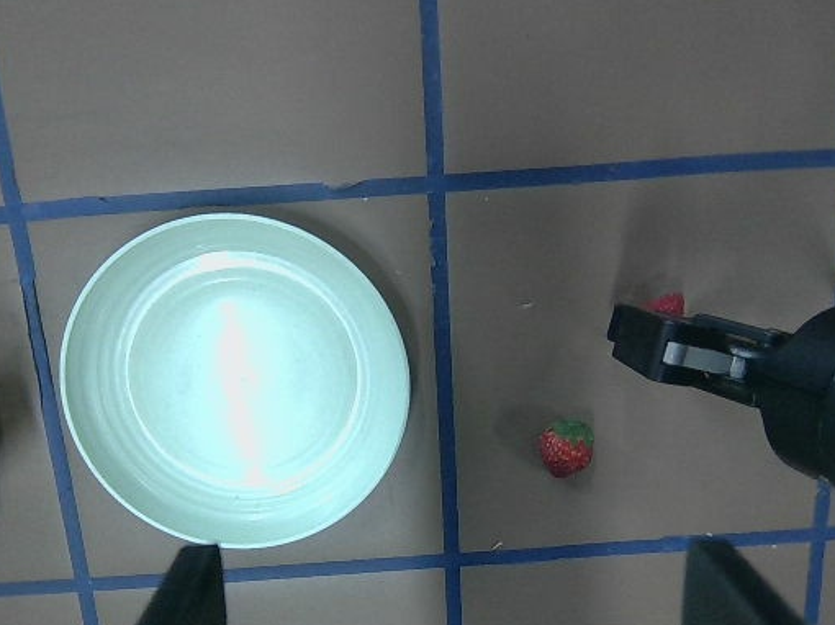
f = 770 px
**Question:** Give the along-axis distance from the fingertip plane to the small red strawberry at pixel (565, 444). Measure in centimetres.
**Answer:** Approx. 28.5 cm.

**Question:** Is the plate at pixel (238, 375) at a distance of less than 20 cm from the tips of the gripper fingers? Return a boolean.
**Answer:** False

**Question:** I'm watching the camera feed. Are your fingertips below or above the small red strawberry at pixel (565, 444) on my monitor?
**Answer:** In the frame, the fingertips are below the small red strawberry at pixel (565, 444).

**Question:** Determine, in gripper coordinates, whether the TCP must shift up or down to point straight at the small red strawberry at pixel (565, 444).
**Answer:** The gripper should go down.

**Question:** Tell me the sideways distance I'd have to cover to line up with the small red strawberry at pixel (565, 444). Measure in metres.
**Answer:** Best guess: 0.080 m to the right.

